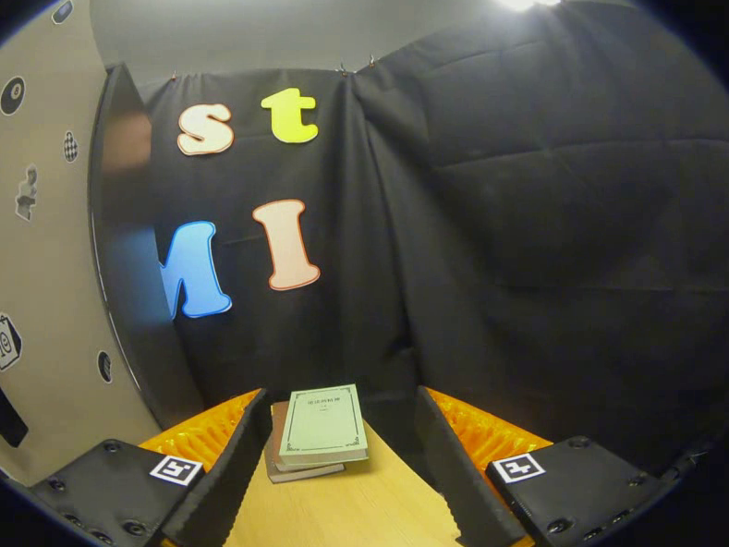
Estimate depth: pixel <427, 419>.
13 cm.
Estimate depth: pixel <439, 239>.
84 cm.
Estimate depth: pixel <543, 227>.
63 cm.
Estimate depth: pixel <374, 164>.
94 cm.
